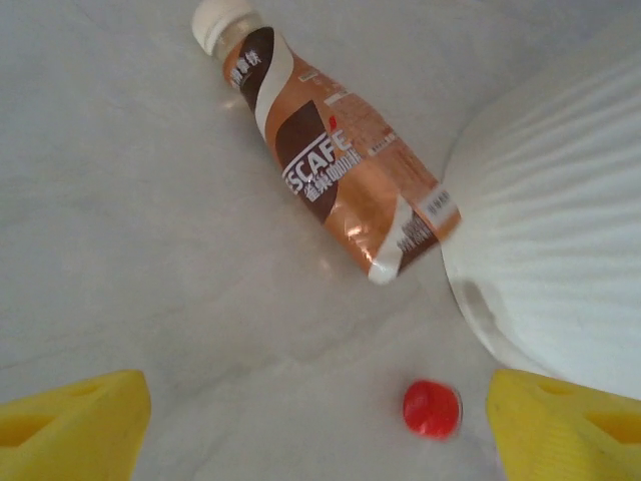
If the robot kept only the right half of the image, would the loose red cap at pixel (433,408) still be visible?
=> Yes
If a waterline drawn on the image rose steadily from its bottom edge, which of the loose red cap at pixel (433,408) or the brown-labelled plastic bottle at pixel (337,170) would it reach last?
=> The brown-labelled plastic bottle
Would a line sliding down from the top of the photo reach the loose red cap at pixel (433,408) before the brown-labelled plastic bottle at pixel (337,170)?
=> No
